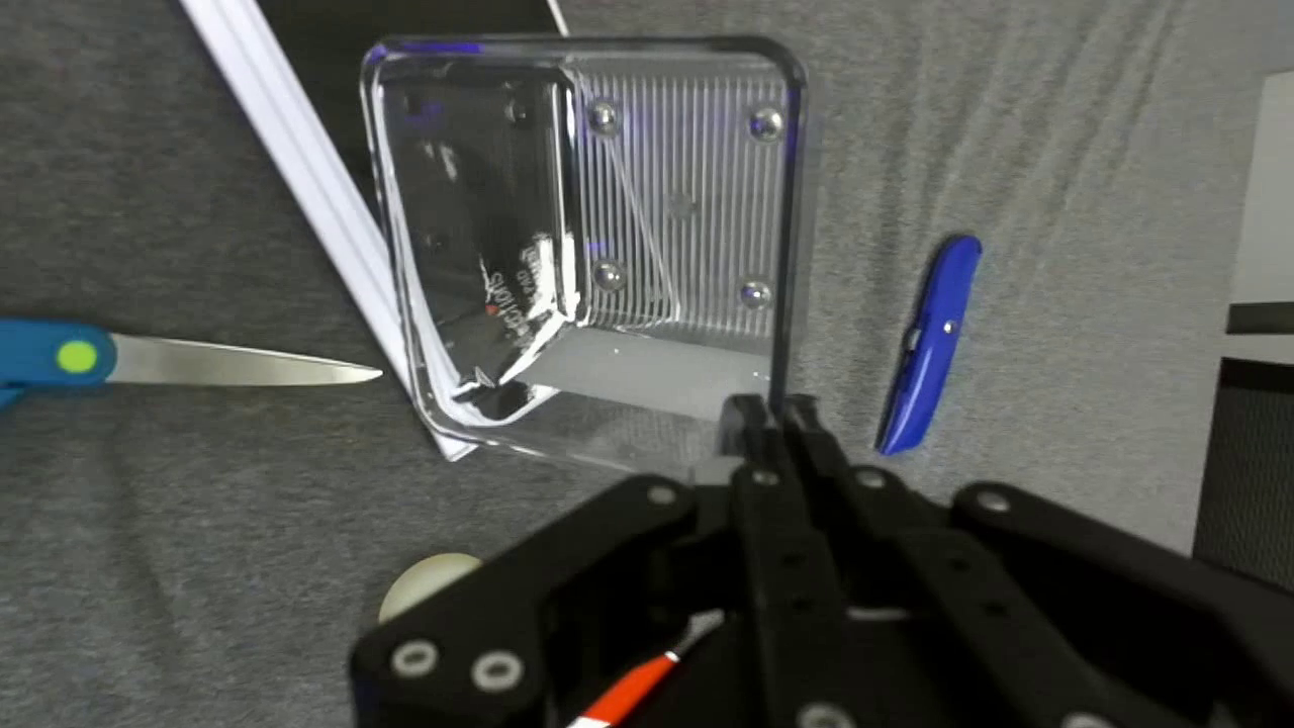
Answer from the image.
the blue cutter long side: 141 mm
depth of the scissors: 267 mm
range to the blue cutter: 445 mm
